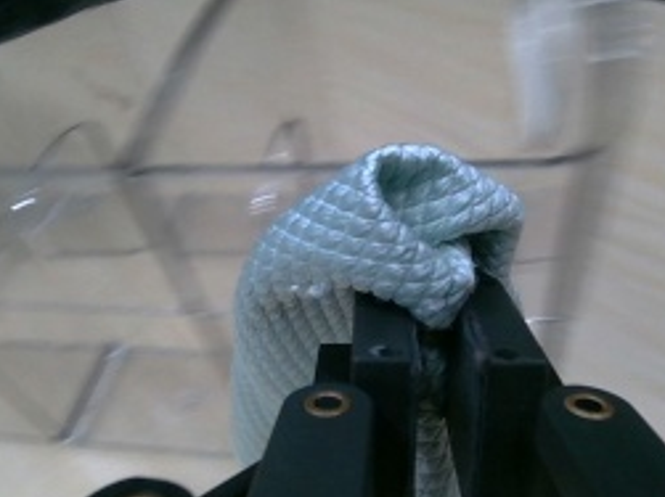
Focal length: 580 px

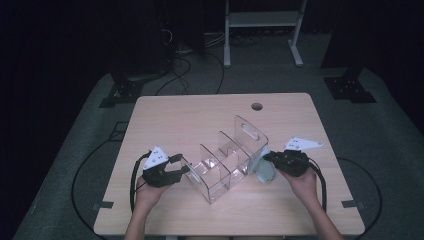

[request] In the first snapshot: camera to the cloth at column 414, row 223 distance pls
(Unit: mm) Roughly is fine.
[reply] 91 mm.
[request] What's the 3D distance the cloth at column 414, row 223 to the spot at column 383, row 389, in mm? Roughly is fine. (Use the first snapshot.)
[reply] 29 mm.
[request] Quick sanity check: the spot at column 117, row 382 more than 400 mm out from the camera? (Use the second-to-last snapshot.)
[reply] No.
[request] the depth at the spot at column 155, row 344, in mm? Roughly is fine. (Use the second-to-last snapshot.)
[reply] 240 mm.
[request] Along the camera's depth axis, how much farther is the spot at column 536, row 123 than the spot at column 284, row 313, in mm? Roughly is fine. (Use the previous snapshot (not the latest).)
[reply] 222 mm.
